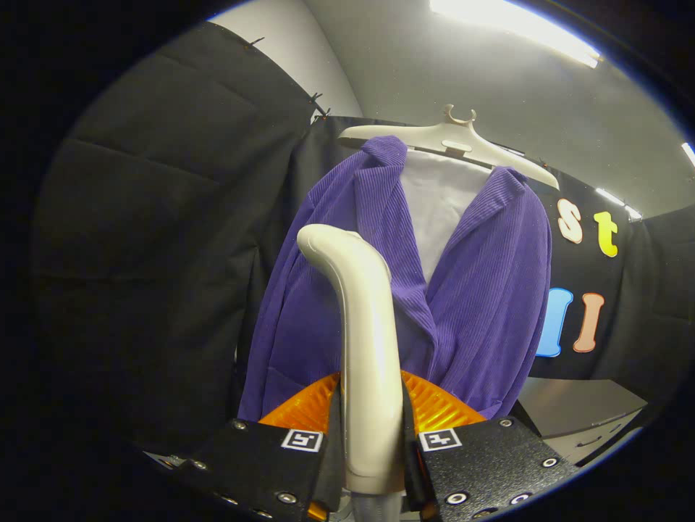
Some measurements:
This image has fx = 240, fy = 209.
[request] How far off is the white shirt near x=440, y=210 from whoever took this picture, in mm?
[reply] The distance between the lens and the white shirt near x=440, y=210 is 271 millimetres.
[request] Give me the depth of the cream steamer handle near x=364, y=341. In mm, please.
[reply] The depth at the cream steamer handle near x=364, y=341 is 113 millimetres.
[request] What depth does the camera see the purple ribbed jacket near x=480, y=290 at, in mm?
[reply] The camera sees the purple ribbed jacket near x=480, y=290 at a depth of 228 millimetres.
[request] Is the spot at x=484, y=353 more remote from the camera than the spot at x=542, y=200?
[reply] no
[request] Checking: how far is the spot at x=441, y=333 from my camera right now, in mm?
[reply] The camera is separated from the spot at x=441, y=333 by 225 millimetres.
